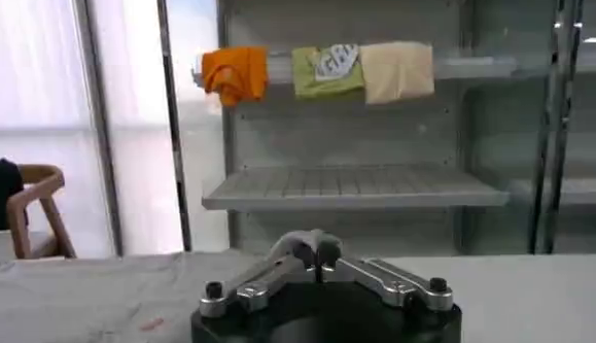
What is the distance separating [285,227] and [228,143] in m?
0.414

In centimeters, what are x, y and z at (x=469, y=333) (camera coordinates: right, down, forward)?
(16.0, 15.1, 30.8)

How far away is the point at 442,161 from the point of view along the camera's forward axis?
1.343 m

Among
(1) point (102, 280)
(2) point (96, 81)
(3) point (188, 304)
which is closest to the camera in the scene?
(3) point (188, 304)

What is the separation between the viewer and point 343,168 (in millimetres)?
1343

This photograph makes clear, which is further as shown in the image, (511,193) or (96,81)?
(96,81)

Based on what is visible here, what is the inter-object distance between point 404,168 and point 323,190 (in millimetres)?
398

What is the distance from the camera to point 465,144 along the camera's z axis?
4.235ft

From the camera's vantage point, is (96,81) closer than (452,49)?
No

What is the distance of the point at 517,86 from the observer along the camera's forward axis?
0.946m

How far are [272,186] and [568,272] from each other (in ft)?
2.752

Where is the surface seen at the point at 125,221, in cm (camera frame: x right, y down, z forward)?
(-89.9, 26.3, 178.0)

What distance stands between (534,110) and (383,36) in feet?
2.075

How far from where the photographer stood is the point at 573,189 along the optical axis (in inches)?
38.63

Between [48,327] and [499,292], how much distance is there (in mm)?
481

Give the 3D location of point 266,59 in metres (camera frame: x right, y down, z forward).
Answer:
(-0.091, -0.320, 0.986)

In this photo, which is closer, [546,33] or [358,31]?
[546,33]

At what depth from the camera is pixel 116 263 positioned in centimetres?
48.1

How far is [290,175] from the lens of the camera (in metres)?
1.272

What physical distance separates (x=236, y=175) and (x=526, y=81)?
980 mm

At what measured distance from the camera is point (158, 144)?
168.5 centimetres

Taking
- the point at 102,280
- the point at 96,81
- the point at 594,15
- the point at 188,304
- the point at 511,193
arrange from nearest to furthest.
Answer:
the point at 188,304 < the point at 102,280 < the point at 511,193 < the point at 594,15 < the point at 96,81

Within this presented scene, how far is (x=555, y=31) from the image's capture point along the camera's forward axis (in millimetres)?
776
